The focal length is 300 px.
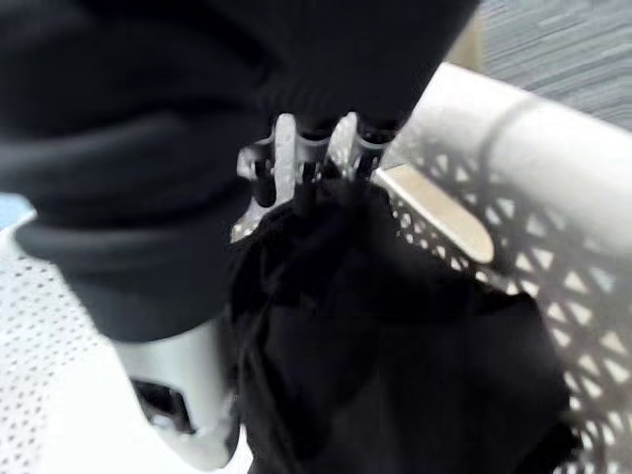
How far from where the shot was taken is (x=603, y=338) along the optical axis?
0.104 meters

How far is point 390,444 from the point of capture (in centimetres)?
12.2

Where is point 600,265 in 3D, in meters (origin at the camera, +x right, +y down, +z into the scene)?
(0.096, 0.006, 0.095)

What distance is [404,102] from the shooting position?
0.074 m

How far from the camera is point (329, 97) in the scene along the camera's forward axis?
70 millimetres

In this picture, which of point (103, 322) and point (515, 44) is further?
point (515, 44)

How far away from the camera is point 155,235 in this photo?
5.9 cm

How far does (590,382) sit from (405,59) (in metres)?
0.142

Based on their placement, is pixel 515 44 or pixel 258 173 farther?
pixel 515 44

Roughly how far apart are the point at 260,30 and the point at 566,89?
104.3cm

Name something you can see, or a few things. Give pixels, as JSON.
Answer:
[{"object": "black clothes", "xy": [394, 355]}]

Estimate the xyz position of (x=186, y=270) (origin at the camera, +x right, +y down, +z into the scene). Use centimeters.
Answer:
(-2.9, 0.5, 7.0)

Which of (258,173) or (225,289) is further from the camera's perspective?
(258,173)

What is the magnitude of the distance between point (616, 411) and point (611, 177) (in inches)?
3.60

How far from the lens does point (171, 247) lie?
2.47 inches

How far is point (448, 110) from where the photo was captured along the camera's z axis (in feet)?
0.396

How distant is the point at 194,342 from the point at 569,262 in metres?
0.130

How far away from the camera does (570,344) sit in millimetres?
118
